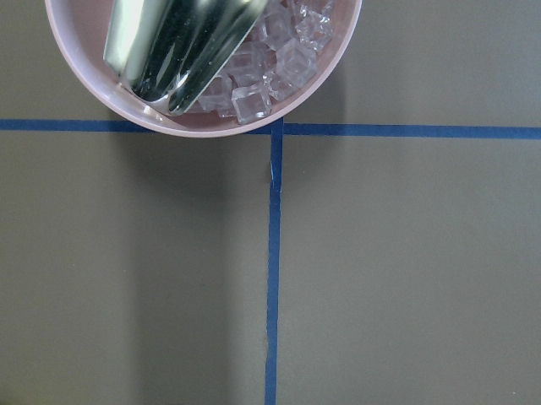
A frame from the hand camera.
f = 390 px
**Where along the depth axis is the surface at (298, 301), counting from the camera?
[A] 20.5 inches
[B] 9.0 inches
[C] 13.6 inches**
C

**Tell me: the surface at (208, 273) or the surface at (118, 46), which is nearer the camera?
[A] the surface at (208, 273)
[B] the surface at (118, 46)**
B

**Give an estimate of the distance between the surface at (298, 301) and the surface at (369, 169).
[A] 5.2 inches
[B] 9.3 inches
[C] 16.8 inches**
A

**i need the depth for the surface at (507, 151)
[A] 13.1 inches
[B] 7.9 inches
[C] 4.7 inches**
A

